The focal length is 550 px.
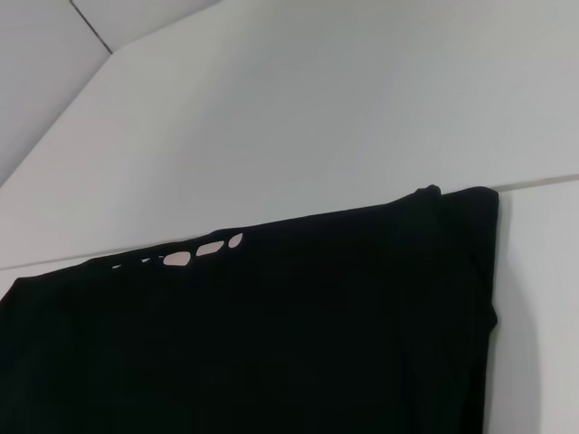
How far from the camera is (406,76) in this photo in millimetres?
504

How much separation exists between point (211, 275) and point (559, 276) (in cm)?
24.0

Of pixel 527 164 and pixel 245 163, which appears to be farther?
pixel 245 163

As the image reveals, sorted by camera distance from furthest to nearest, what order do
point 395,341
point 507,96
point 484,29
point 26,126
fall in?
point 26,126 → point 484,29 → point 507,96 → point 395,341

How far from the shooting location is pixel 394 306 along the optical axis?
316 mm

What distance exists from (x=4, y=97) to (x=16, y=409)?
663mm

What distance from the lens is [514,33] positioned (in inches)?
18.40

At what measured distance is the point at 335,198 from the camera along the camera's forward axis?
16.94 inches

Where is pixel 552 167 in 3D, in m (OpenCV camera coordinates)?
(0.160, -0.032, 0.343)

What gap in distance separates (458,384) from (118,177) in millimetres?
517

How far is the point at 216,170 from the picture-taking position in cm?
56.2

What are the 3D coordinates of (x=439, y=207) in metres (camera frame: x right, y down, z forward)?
(0.093, -0.007, 0.354)

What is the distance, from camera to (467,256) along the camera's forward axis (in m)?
0.317

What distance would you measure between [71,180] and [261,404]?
539 mm

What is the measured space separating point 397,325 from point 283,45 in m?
0.495

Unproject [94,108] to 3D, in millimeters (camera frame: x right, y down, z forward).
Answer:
(-338, -186, 930)

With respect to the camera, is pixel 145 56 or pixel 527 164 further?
pixel 145 56

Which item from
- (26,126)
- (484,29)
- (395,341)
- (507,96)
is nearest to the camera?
(395,341)

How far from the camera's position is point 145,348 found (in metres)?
0.405

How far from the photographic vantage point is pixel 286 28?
744 millimetres

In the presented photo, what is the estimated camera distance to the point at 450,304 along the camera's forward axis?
300 millimetres

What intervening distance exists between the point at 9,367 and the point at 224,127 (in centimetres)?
32.0

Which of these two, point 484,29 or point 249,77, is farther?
point 249,77
